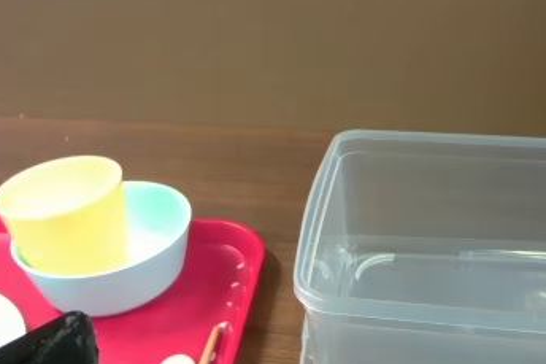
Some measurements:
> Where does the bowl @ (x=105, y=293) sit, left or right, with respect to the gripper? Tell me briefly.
Measured against the claw, the bowl @ (x=105, y=293) lies left.
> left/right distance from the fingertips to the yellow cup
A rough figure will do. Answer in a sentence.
For the fingers to line up with the yellow cup, the hand should shift 7 in to the left.
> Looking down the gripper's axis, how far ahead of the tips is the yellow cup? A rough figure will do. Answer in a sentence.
The forward distance from the fingertips along the tool axis to the yellow cup is 9 in.
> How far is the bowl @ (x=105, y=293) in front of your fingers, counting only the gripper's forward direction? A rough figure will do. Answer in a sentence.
The axial distance from the jaws to the bowl @ (x=105, y=293) is 7 in.
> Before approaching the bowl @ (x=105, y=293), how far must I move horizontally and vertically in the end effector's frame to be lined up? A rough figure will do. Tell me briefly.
You'd move 6 in to the left and 6 in down.
